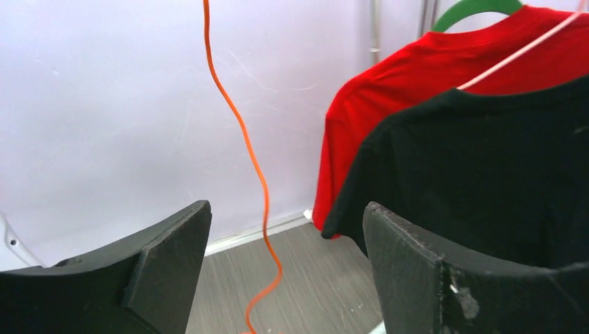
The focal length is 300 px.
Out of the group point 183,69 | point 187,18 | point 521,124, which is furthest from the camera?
point 183,69

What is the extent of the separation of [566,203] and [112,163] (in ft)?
2.348

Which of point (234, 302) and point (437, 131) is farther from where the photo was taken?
point (234, 302)

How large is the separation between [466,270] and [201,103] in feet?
1.923

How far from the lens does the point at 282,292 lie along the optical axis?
1.876 feet

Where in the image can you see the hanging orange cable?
[260,175]

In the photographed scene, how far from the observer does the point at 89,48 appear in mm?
477

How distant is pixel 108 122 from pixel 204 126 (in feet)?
0.563

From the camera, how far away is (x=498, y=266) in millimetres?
66

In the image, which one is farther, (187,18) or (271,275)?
(271,275)

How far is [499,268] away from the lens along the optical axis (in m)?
0.065

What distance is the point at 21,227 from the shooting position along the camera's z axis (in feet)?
1.892

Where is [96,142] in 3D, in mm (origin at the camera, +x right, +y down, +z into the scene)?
(-359, -51, 551)

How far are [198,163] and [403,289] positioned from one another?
0.602 metres

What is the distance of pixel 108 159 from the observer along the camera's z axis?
1.883 ft

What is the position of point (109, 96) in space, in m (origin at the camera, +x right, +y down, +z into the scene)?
(-0.318, -0.130, 0.522)

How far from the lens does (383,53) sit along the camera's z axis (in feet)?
2.223

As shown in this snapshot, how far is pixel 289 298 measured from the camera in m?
0.561
